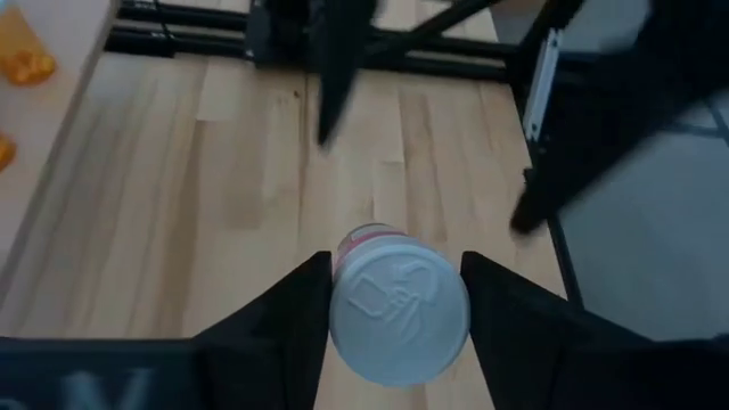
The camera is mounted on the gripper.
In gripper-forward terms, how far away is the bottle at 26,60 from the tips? Estimated 8 inches.
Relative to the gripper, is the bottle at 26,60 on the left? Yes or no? Yes.
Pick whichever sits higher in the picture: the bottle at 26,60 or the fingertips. In the picture, the bottle at 26,60 appears higher than the fingertips.
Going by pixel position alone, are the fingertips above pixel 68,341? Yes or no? Yes.
